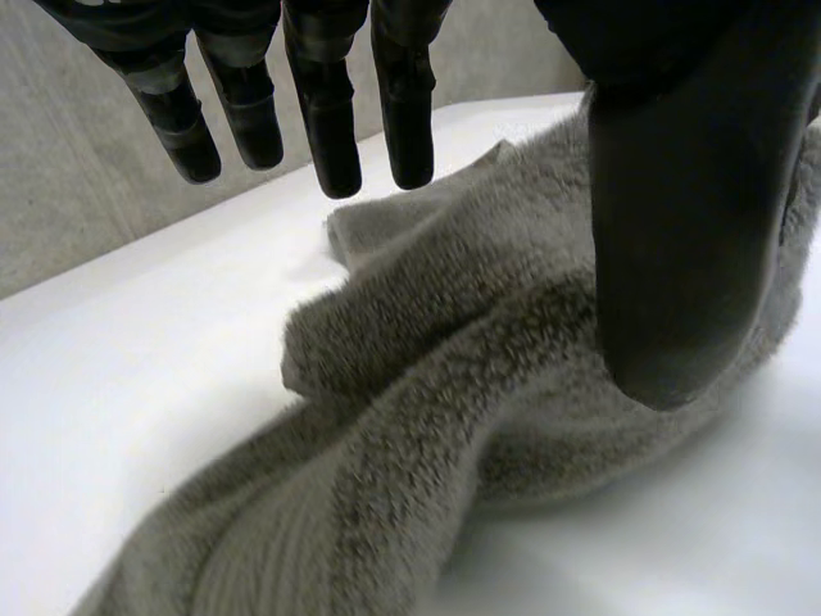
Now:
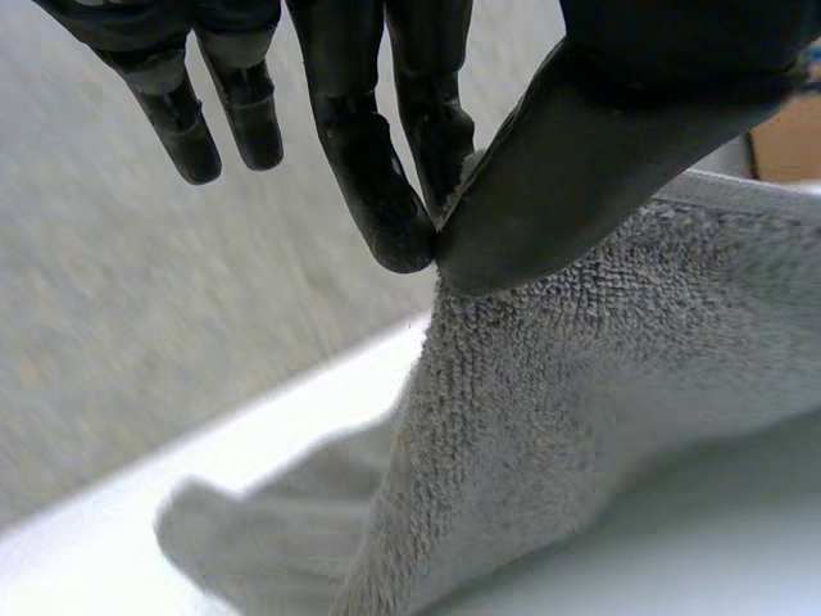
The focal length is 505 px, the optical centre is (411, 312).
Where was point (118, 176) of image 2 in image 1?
out of view
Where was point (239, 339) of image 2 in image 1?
[8, 214]
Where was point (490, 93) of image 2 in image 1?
out of view
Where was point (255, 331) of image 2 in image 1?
[30, 206]
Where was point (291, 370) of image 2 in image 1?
[82, 250]
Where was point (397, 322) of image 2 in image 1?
[208, 202]
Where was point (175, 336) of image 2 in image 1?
out of view
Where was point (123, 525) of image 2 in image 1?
out of view
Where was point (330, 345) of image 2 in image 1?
[129, 224]
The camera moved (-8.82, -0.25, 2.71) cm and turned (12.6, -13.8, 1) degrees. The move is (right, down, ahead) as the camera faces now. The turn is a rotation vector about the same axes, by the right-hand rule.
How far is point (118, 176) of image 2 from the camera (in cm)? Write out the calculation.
Match in image 1: out of view, so can't triangulate
Estimated depth ≈ 56.4 cm
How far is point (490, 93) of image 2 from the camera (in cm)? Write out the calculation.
Match in image 1: out of view, so can't triangulate
Estimated depth ≈ 83.8 cm
